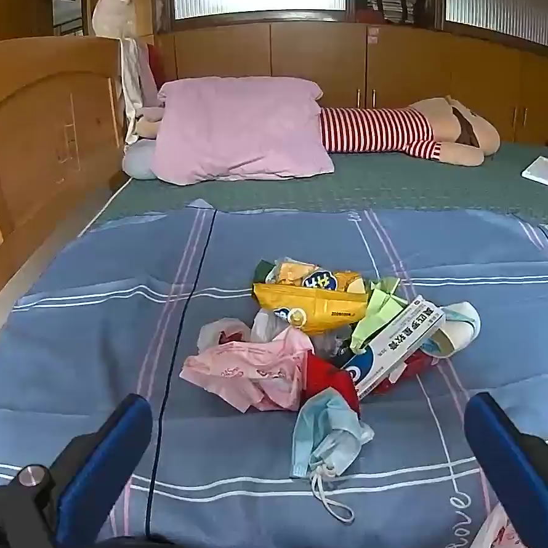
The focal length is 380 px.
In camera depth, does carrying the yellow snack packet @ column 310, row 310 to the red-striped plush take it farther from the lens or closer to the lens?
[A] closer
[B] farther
B

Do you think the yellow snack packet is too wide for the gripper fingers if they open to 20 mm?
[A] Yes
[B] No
A

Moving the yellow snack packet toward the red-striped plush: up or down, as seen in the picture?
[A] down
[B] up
B

